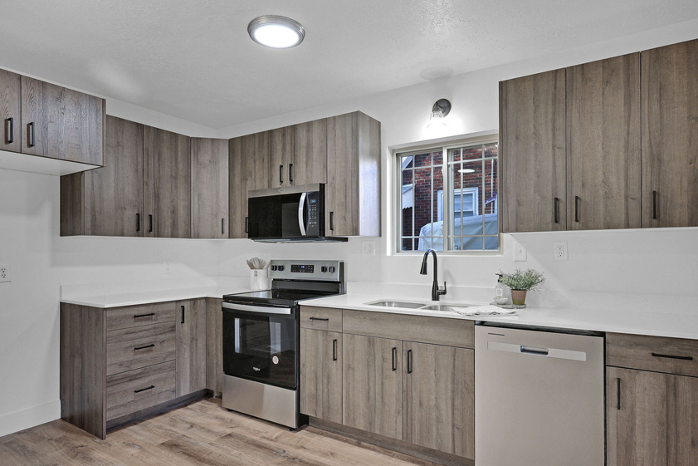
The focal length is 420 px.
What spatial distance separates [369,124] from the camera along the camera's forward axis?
325 cm

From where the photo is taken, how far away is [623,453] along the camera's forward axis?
186 cm

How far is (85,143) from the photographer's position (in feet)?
9.14

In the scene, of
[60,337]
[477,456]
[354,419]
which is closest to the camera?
[477,456]

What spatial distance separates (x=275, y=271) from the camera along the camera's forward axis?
12.6 ft

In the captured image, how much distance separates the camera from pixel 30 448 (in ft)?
8.66

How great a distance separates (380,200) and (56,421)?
115 inches

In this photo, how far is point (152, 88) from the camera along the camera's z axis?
3.25 m

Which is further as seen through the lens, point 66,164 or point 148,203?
point 148,203

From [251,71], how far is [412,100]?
1.19m

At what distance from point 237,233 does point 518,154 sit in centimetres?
242

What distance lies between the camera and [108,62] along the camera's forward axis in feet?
9.16

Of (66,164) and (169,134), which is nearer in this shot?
(66,164)

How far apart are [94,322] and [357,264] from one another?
1932 millimetres

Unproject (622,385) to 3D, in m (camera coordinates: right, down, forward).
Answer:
(1.24, 0.69, 1.87)

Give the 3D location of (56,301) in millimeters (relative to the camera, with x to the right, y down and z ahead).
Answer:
(-2202, 516, 3174)

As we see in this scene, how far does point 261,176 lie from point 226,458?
2.14 metres

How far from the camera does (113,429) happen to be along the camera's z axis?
114 inches

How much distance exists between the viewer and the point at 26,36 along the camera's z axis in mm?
2464

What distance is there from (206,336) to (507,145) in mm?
2727

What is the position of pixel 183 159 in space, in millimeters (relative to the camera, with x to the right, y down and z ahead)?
(-1450, -636, 3756)

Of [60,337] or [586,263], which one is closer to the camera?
[586,263]

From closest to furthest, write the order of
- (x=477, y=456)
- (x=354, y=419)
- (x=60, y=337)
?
(x=477, y=456)
(x=354, y=419)
(x=60, y=337)
